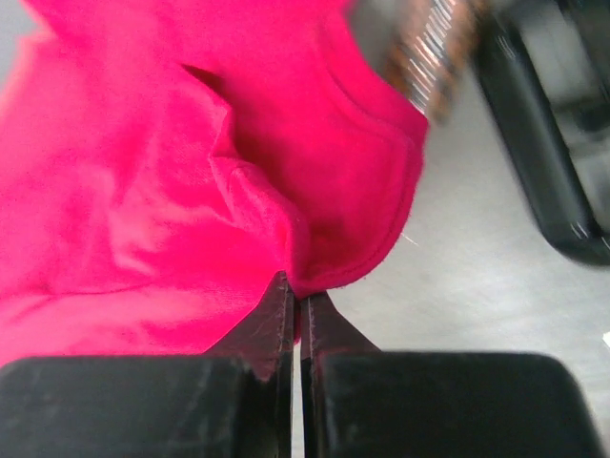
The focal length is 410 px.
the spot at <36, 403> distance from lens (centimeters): 3.2
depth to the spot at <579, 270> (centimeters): 22.6
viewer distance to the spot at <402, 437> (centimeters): 3.0
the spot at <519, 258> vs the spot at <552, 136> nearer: spot at <552, 136>
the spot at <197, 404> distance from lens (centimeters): 3.2
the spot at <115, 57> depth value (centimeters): 27.2
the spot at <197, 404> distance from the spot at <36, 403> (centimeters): 1.3
